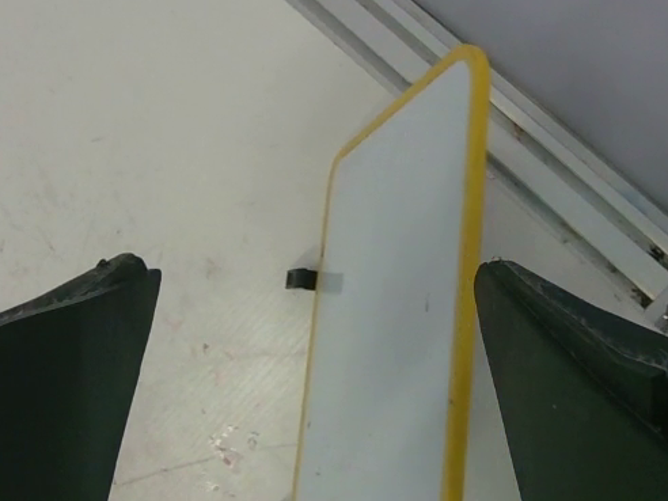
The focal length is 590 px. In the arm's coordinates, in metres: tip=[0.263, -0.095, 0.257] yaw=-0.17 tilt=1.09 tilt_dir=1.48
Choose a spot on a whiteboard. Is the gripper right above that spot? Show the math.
Whiteboard: pixel (394, 314)
Where the gripper would land: (377, 295)
Error right in the image ≈ 0.017 m
Error up in the image ≈ -0.013 m
Image right, in the arm's axes = (cos(yaw), sin(yaw)) = (cos(-0.17), sin(-0.17)) = (0.986, -0.169)
Image up, in the arm's axes = (-sin(yaw), cos(yaw)) = (0.169, 0.986)
Move = error right * image right + error up * image up = 0.017 * (0.986, -0.169) + (-0.013) * (0.169, 0.986) = (0.015, -0.016) m
Target = tip + move = (0.263, -0.095) + (0.015, -0.016) = (0.278, -0.111) m
Length of the move = sqrt(0.015^2 + (-0.016)^2) = 0.022 m
Lined up (within 0.02 m)? 0.022 >= 0.02, so no
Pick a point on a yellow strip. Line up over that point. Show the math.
Yellow strip: pixel (466, 54)
Where the gripper would land: (377, 295)
Error right in the image ≈ 0.047 m
Error up in the image ≈ 0.080 m
Image right, in the arm's axes = (cos(yaw), sin(yaw)) = (cos(-0.17), sin(-0.17)) = (0.986, -0.169)
Image up, in the arm's axes = (-sin(yaw), cos(yaw)) = (0.169, 0.986)
Move = error right * image right + error up * image up = 0.047 * (0.986, -0.169) + 0.080 * (0.169, 0.986) = (0.060, 0.071) m
Target = tip + move = (0.263, -0.095) + (0.060, 0.071) = (0.323, -0.024) m
Length of the move = sqrt(0.060^2 + 0.071^2) = 0.093 m
Lined up before the move (within 0.02 m)? 0.093 >= 0.02, so no
